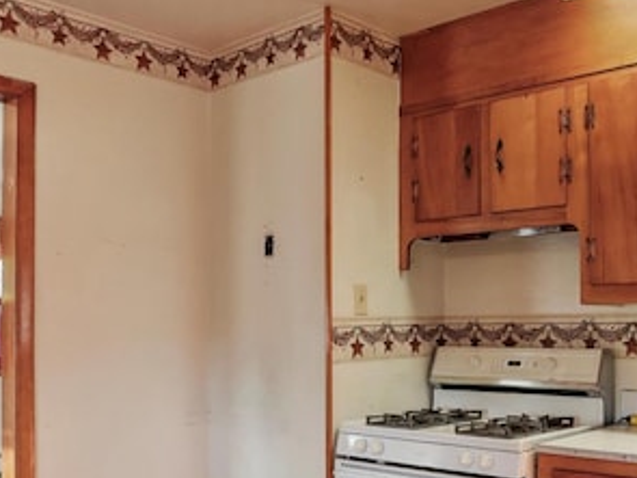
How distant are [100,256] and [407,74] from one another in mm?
1367

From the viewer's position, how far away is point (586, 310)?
108 inches

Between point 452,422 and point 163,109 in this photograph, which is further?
point 163,109

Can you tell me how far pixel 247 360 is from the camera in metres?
3.06

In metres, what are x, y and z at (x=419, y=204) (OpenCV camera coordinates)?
(0.40, -0.13, 2.96)

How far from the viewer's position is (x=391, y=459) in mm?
2509

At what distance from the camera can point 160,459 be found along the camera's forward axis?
305cm

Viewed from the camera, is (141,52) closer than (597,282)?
No

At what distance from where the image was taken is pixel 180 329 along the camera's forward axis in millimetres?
3168

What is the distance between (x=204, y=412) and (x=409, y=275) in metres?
1.03

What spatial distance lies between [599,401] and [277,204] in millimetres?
1403

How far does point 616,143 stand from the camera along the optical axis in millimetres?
2404

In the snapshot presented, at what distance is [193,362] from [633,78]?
6.55 ft

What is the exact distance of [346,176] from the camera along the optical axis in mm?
2855

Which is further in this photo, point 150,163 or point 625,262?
point 150,163

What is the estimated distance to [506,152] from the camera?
8.83 ft

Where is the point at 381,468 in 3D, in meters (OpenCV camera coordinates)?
(0.22, 0.79, 2.55)

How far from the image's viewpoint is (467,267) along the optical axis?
10.4 ft

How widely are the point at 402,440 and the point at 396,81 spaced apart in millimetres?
1422

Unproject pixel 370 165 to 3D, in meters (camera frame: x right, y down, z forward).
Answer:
(0.21, -0.27, 2.94)

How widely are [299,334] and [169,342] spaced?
0.60 m
